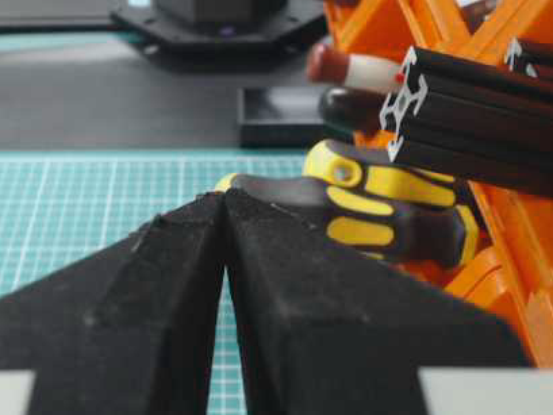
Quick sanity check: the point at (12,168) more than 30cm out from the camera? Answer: yep
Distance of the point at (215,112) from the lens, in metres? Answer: Around 0.632m.
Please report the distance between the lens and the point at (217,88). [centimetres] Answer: I'd estimate 65.6cm.
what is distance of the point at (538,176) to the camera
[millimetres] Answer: The depth is 201mm.
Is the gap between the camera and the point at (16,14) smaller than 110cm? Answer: yep
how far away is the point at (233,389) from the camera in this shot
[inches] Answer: It's about 17.8in away.
